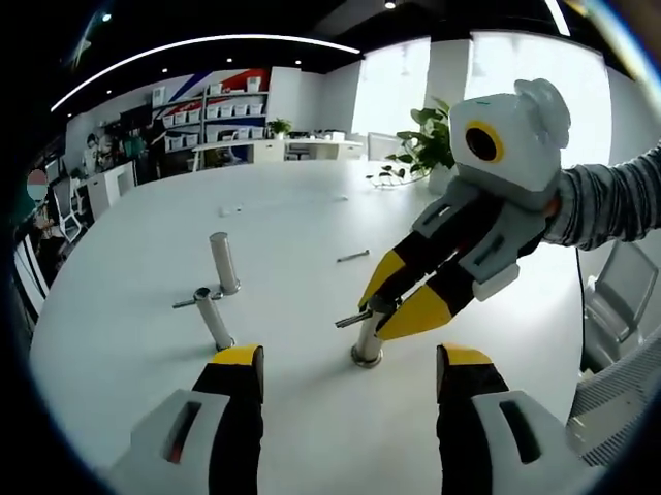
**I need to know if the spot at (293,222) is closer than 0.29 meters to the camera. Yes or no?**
no

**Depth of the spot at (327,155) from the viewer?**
3.1 meters

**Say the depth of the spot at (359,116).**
3.6 meters

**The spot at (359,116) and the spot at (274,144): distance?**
2.1 meters

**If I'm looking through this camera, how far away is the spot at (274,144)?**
2.5 meters

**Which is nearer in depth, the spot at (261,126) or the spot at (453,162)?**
the spot at (453,162)

